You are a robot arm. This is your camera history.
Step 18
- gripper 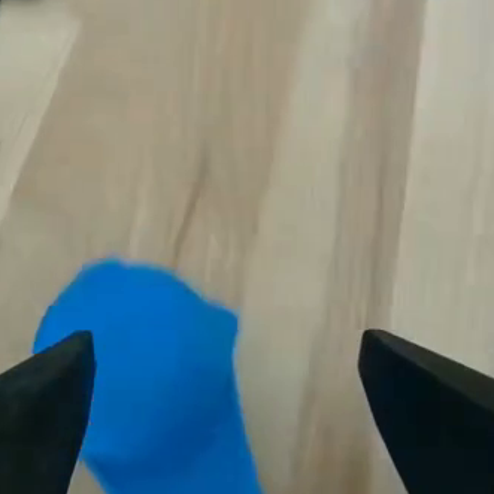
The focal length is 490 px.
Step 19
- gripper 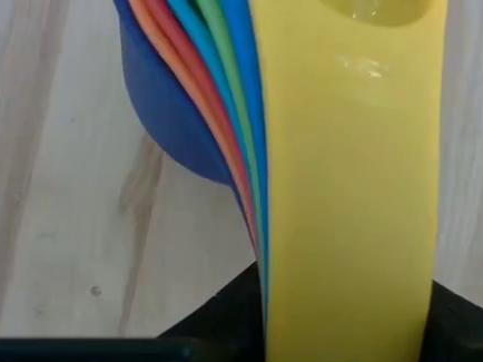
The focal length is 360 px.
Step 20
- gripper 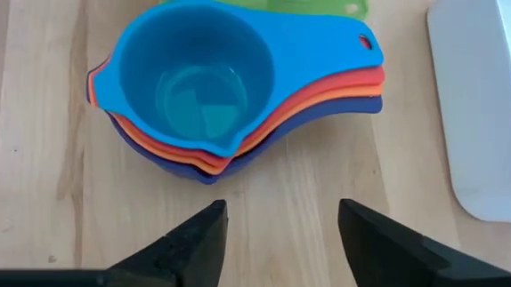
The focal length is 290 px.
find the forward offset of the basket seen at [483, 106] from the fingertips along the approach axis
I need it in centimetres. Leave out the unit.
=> 7.4
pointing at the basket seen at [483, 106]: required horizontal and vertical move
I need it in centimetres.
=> 12.5 to the right; 2.8 up
